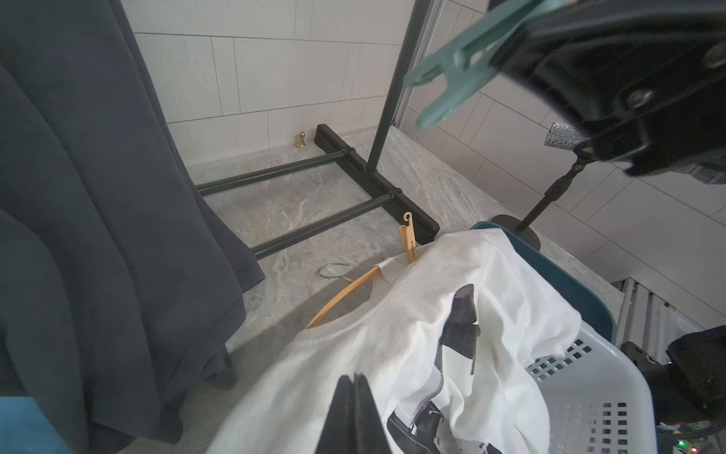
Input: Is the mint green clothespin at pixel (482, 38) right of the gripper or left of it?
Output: The answer is right.
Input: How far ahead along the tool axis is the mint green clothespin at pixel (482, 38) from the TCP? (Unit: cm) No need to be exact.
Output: Roughly 4 cm ahead of the tips.
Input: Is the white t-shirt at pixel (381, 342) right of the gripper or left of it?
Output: I'm going with right.
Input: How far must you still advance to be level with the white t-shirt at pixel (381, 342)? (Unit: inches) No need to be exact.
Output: 4 in along the approach axis.
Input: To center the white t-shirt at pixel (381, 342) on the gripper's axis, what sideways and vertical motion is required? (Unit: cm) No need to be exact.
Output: Shift 2 cm right and 9 cm down.
